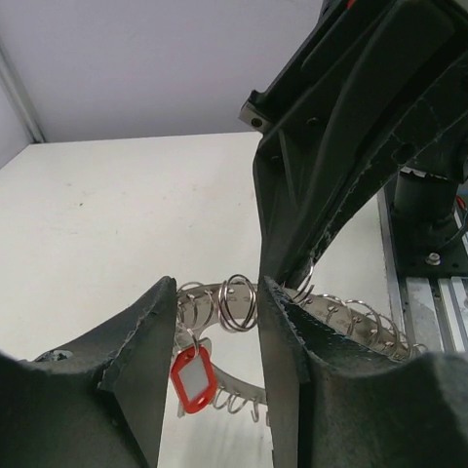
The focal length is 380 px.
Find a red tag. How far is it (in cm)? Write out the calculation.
Pixel: (192, 375)
Edges: (174, 385), (214, 372)
Apparent size = √((214 − 174)² + (385 − 372)²) = 42 px
Actual size ≈ 2.0 cm
Depth = focal length × actual size / apparent size = 380 × 2.0 / 42 = 18.1 cm
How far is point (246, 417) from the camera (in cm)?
31.3
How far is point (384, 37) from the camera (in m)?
0.135
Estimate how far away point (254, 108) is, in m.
0.200
